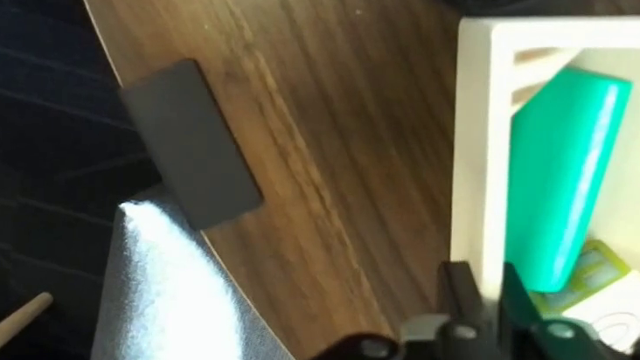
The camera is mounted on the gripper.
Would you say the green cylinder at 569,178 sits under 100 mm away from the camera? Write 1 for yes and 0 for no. 0
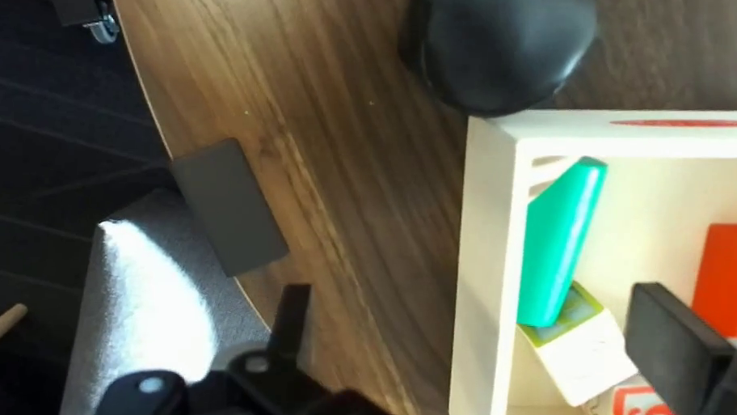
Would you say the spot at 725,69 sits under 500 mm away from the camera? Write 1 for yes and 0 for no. 1
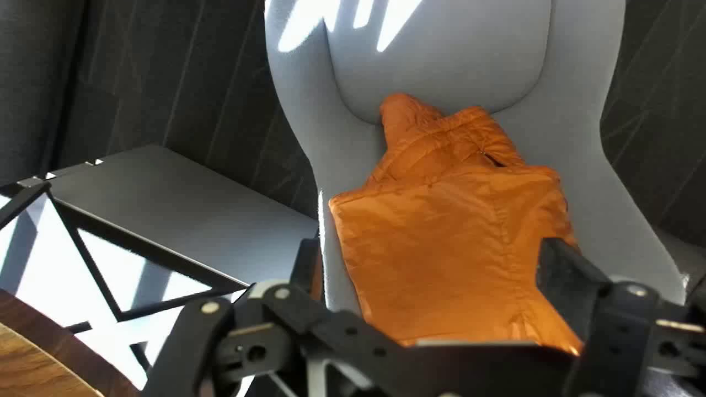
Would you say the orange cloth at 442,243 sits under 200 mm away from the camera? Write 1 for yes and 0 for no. 0
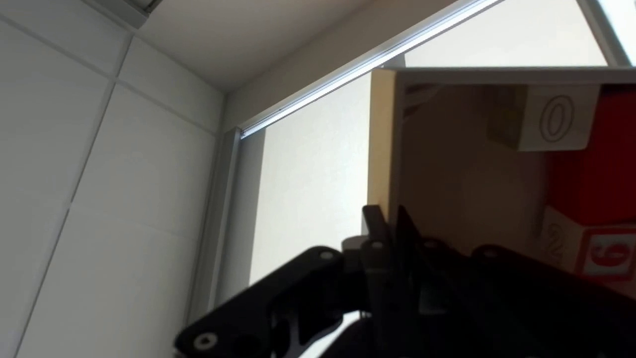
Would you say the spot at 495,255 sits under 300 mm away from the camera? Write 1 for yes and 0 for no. 1
